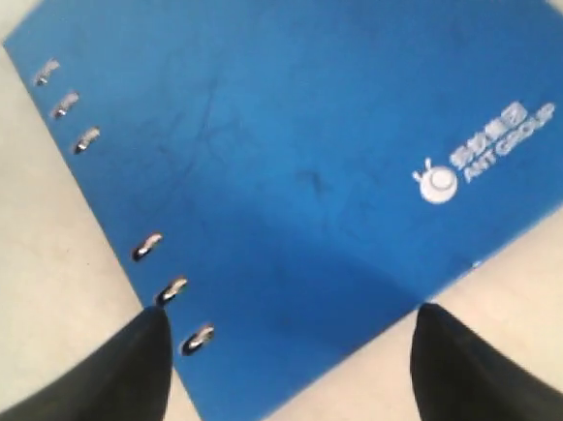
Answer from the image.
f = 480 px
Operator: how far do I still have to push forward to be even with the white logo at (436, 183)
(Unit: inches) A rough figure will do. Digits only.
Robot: 1
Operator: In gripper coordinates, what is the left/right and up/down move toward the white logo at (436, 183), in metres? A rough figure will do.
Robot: right 0.04; up 0.03
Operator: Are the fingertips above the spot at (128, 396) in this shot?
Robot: yes
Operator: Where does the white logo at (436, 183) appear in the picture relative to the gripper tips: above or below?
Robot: above
